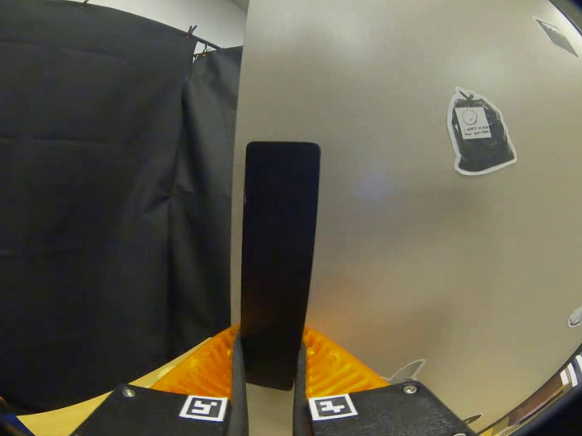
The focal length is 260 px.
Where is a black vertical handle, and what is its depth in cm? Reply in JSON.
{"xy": [283, 163], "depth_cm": 11.6}
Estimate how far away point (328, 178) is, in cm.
14.6
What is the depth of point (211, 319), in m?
0.840
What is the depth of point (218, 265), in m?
0.850
